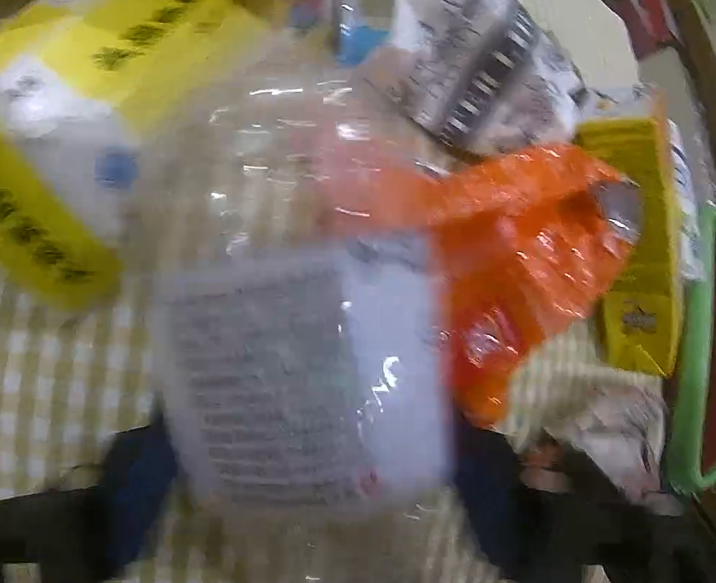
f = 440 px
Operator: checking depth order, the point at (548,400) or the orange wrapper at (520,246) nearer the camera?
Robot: The orange wrapper at (520,246) sits closer.
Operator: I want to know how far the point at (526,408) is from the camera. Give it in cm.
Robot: 16.5 centimeters.
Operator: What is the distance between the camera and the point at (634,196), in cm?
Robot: 11.2 centimeters.
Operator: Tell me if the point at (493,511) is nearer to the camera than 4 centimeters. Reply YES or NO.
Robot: NO
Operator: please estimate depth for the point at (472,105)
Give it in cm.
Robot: Maybe 13.1 centimeters.
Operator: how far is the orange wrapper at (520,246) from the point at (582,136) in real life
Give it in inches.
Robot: ~2.3 inches
